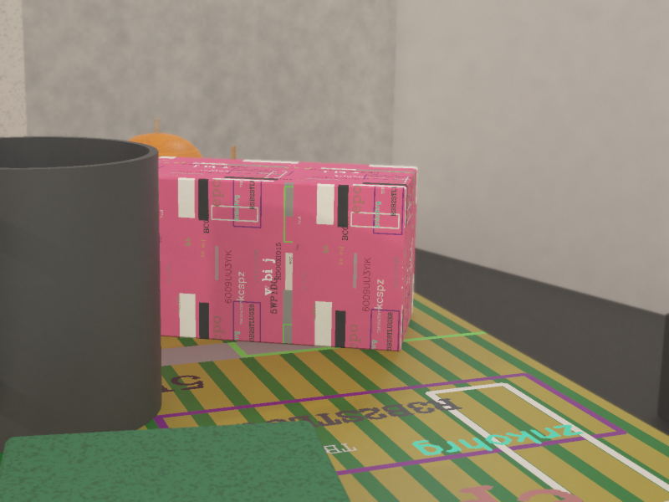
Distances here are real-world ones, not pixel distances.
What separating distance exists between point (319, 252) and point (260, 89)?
12.102ft

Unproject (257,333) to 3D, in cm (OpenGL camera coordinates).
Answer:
(-3.4, -3.7, -50.6)

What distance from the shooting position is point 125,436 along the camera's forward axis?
0.33m

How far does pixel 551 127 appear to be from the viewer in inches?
153.66

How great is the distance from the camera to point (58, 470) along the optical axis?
30.5 cm

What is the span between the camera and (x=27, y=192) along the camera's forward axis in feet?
1.19

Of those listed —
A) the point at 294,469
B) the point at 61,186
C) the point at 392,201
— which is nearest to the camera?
the point at 294,469

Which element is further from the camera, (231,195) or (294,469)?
(231,195)

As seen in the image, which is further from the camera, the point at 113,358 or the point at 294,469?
the point at 113,358

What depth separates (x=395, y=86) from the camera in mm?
4519

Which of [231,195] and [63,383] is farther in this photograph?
[231,195]

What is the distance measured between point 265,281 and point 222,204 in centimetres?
3.9

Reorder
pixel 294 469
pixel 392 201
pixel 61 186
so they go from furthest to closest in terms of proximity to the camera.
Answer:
pixel 392 201
pixel 61 186
pixel 294 469

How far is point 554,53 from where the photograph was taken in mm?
3852

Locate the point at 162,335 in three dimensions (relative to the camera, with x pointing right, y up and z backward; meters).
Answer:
(-0.079, -0.039, -0.514)

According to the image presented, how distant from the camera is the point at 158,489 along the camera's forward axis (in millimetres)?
295

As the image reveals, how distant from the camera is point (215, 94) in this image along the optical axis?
4009 millimetres

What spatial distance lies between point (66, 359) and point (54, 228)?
4.5cm

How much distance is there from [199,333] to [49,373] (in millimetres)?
139

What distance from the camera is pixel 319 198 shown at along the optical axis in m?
0.49

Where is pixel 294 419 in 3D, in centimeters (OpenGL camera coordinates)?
(-1.5, -6.2, -41.6)

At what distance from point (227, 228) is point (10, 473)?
212 millimetres

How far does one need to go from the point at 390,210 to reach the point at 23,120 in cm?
206.9
